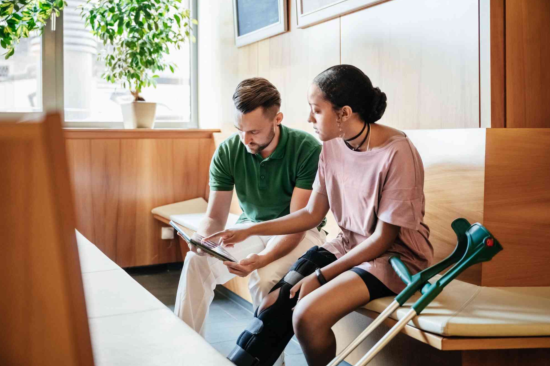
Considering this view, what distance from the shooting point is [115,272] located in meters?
1.60

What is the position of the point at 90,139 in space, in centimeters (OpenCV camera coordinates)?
(-133, -31, 379)

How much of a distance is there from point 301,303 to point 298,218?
0.45 metres

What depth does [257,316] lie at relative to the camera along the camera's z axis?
5.93ft

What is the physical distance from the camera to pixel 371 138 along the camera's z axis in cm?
181

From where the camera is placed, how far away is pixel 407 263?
67.7 inches

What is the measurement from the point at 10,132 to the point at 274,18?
301 centimetres

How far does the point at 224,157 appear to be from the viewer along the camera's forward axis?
239cm

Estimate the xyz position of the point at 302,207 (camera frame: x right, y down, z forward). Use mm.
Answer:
(112, 99, 2160)

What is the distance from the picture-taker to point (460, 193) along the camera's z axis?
191cm

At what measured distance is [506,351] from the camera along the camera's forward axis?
1.54 m

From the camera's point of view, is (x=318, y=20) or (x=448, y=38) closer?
(x=448, y=38)

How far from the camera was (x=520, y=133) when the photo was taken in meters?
1.85

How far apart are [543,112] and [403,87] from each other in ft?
1.95

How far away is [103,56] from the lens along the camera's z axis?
13.8 feet

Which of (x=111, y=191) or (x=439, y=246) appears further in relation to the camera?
(x=111, y=191)

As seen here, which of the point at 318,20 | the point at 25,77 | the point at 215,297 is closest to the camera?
the point at 318,20

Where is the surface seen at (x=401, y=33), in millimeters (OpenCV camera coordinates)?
(556, -658, 2320)

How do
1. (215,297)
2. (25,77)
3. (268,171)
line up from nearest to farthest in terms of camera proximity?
(268,171), (215,297), (25,77)

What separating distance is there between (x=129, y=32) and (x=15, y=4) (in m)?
0.76

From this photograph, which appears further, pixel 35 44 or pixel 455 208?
pixel 35 44

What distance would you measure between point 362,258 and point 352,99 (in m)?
0.54

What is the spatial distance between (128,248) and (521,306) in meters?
2.99
